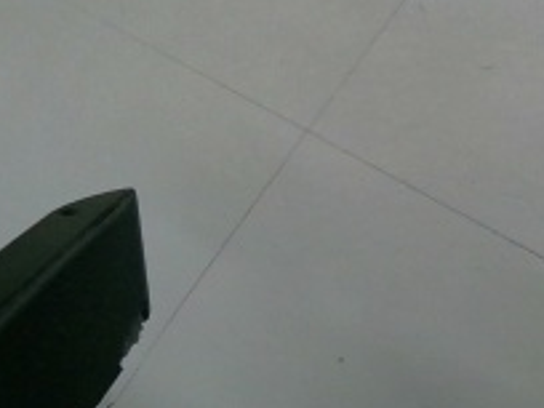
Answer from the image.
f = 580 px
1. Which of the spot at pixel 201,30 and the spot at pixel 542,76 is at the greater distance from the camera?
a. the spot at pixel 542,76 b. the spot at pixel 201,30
b
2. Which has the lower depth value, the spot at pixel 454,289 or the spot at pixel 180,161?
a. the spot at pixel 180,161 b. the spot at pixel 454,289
b
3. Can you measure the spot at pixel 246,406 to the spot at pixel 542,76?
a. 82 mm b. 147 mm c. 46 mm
b
